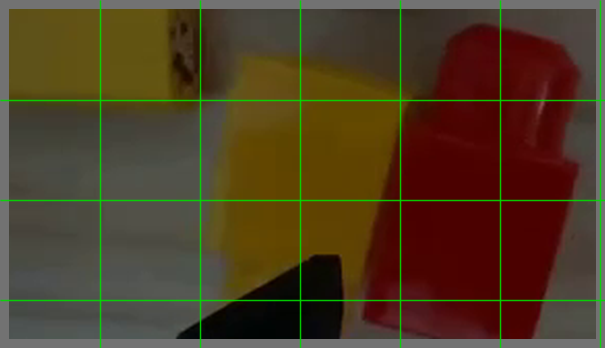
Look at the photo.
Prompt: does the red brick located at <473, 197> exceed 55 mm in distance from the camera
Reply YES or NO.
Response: YES

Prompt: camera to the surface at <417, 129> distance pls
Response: about 118 mm

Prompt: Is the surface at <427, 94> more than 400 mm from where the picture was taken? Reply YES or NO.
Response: NO

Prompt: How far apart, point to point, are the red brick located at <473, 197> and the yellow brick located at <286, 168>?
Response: about 34 mm

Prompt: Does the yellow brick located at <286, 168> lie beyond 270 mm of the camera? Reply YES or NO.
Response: NO

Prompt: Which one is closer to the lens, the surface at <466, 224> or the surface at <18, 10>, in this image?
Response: the surface at <466, 224>

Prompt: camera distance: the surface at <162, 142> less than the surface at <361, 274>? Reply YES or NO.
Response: NO

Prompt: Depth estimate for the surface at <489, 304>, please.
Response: about 119 mm

